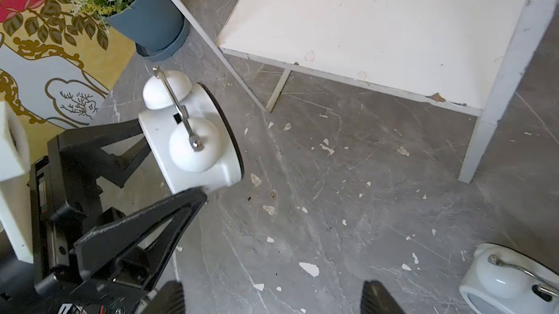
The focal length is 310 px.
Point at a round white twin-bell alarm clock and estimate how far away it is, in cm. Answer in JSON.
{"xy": [184, 124], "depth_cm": 20.3}
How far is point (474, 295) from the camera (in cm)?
28.0
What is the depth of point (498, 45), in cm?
24.7
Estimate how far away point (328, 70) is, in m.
0.296
